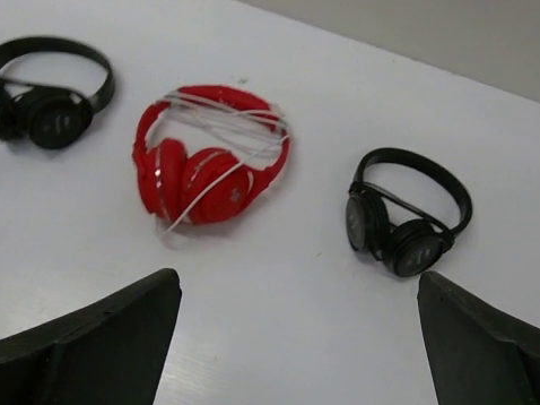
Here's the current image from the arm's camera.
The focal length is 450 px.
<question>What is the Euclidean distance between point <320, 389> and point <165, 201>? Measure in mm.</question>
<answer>Approximately 250 mm.</answer>
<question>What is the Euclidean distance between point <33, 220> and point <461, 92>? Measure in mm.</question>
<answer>Approximately 590 mm.</answer>
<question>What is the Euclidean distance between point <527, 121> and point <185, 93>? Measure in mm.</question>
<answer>Approximately 488 mm.</answer>
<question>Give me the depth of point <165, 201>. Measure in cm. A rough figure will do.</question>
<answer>Approximately 47 cm.</answer>
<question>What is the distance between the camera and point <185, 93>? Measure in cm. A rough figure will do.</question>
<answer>Approximately 57 cm.</answer>
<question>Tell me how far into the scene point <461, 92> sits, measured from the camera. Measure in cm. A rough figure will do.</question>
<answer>Approximately 64 cm.</answer>
